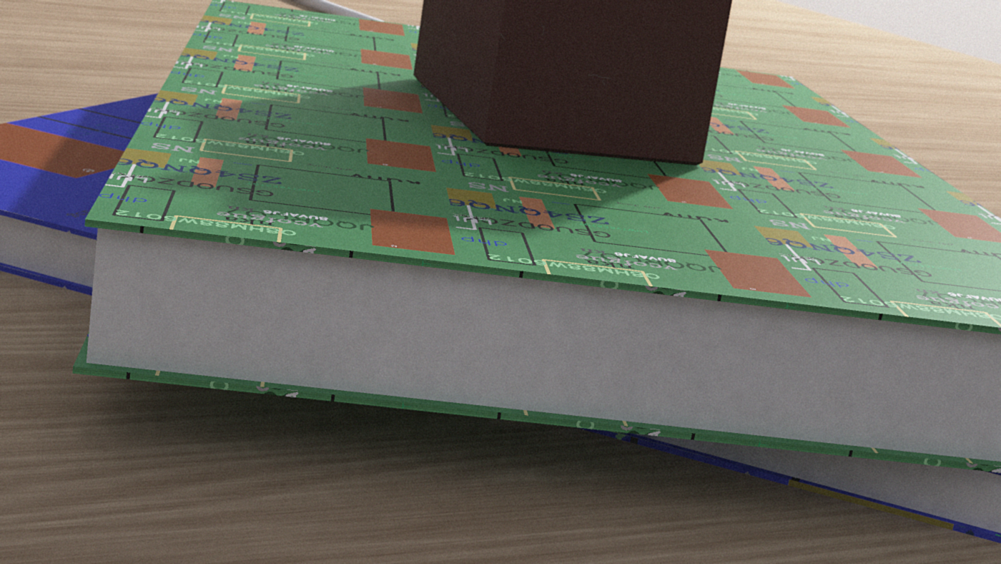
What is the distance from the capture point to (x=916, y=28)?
2.830m

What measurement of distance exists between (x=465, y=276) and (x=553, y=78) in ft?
0.280

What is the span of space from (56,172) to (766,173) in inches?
5.45

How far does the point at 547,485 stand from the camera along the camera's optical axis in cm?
24.8

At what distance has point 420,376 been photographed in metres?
0.238

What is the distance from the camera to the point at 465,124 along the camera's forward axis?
0.324 meters

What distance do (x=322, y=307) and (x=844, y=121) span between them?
0.668 ft

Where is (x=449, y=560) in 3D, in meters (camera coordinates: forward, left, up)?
(0.219, 0.007, -0.036)

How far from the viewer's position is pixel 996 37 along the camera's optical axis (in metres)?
2.810

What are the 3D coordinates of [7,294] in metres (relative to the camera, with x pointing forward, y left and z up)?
(0.295, 0.085, -0.002)

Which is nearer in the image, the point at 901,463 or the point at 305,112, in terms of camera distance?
the point at 901,463

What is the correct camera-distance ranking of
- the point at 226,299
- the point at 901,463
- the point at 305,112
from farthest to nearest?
the point at 305,112
the point at 901,463
the point at 226,299

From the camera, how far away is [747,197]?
0.992 ft

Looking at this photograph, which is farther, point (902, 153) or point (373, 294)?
point (902, 153)

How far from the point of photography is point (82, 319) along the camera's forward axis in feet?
0.944

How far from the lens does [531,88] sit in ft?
1.016

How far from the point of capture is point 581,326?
0.238 m

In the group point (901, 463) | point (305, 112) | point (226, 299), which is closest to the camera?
point (226, 299)

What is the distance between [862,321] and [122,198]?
10.6 cm

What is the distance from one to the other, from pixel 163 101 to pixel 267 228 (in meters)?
0.083

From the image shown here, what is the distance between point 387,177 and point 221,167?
0.089ft

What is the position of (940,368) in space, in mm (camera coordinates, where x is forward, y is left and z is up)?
(245, -63, -12)

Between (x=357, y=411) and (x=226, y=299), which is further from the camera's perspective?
(x=357, y=411)
